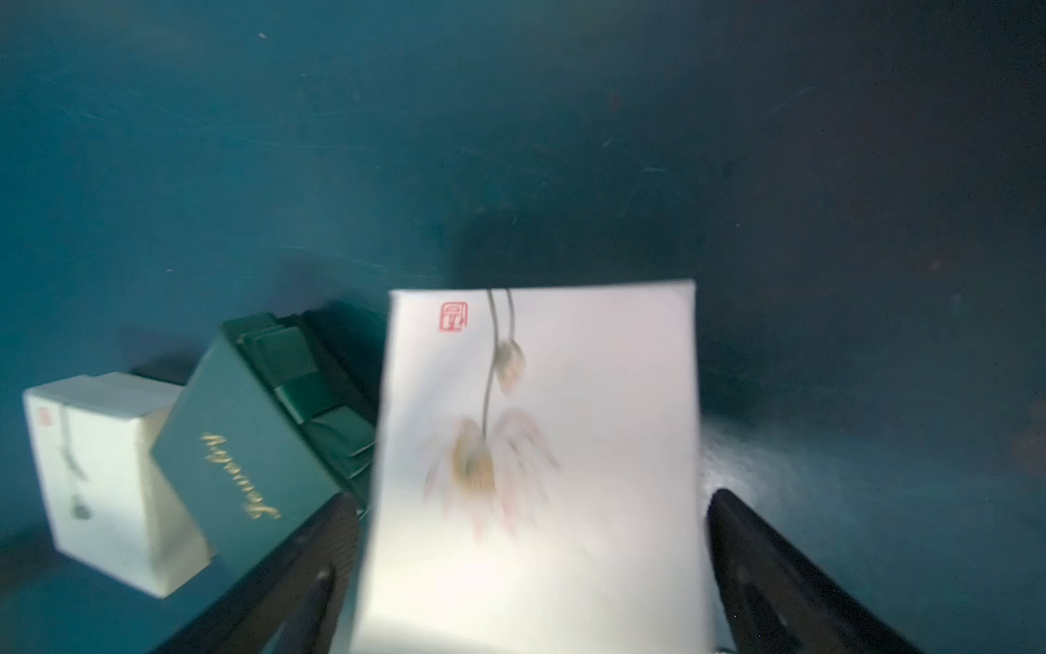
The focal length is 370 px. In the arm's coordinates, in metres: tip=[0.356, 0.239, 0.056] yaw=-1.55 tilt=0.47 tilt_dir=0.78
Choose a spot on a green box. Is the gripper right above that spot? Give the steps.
Green box: pixel (266, 437)
Where the gripper would land: (540, 529)
Gap right in the image ≈ -0.107 m
Gap up in the image ≈ 0.003 m
Image right, in the arm's axes = (cos(yaw), sin(yaw)) = (cos(-1.55), sin(-1.55)) = (0.021, -1.000)
Image up, in the arm's axes = (-sin(yaw), cos(yaw)) = (1.000, 0.021)
Move = gap right × image right + gap up × image up = -0.107 × (0.021, -1.000) + 0.003 × (1.000, 0.021) = (0.001, 0.107) m
Goal = tip + move = (0.356, 0.239) + (0.001, 0.107) = (0.357, 0.346) m
Distance to move = √(0.001² + 0.107²) = 0.107 m
Lined up (within 0.02 m)? 0.107 ≥ 0.02, so no
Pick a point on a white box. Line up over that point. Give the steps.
White box: pixel (117, 516)
Where the gripper would land: (540, 529)
Gap right in the image ≈ -0.216 m
Gap up in the image ≈ -0.053 m, after correcting for the viewing angle (in raw pixels, the point is above the landing spot)
Image right, in the arm's axes = (cos(yaw), sin(yaw)) = (cos(-1.55), sin(-1.55)) = (0.021, -1.000)
Image up, in the arm's axes = (-sin(yaw), cos(yaw)) = (1.000, 0.021)
Move = gap right × image right + gap up × image up = -0.216 × (0.021, -1.000) + (-0.053) × (1.000, 0.021) = (-0.058, 0.215) m
Goal = tip + move = (0.356, 0.239) + (-0.058, 0.215) = (0.298, 0.454) m
Distance to move = √((-0.058)² + 0.215²) = 0.223 m
Lined up before moving (within 0.02 m)? 0.223 ≥ 0.02, so no
